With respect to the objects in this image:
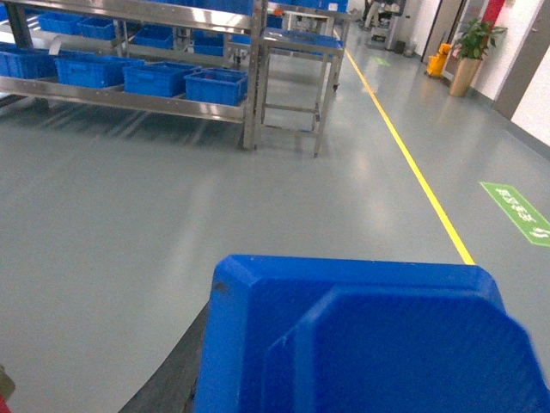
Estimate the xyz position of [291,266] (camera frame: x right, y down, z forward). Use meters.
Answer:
(0.002, 0.011, 0.076)

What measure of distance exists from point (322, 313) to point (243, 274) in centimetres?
2.6

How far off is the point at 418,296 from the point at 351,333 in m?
0.01

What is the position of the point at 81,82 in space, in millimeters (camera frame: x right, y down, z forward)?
(-1316, -874, 2258)

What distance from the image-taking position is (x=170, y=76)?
88.94 inches

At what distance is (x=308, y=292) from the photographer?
0.07 meters

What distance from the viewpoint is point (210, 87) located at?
7.328 ft

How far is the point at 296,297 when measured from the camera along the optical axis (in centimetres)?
7.1

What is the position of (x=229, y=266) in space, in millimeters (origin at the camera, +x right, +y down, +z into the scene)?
(-12, 12, 79)

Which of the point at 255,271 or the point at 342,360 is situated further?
the point at 255,271

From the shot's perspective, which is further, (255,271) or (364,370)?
(255,271)

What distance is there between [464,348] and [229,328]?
0.04m

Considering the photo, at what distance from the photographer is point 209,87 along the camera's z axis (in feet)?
7.33

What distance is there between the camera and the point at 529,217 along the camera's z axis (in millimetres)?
2309

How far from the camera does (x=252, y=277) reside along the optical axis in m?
0.07

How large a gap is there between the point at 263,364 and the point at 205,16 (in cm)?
227.6

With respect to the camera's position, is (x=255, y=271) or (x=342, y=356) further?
(x=255, y=271)

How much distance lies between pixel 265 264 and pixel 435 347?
36 mm

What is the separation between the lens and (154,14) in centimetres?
196.2

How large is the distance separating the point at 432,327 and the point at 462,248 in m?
2.09

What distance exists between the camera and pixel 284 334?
0.07 meters
